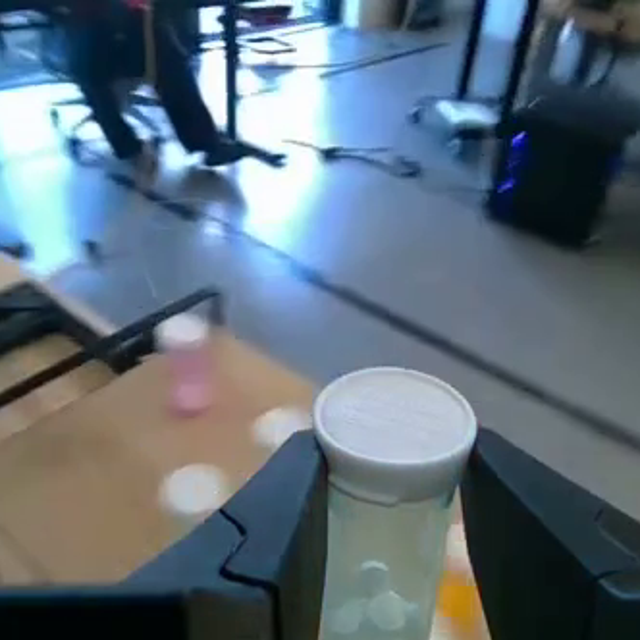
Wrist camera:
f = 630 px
- the translucent pink bottle at column 184, row 328 vs the white cap at column 394, row 417 farther: translucent pink bottle
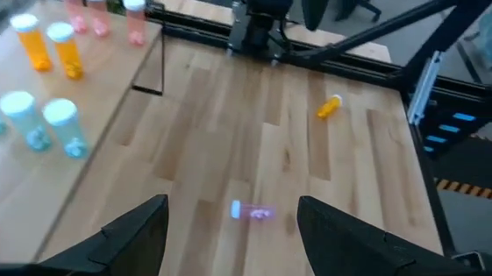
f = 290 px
- the orange medicine bottle at column 60, row 30 vs the pink shelf bottle at column 80, row 22 farther: pink shelf bottle
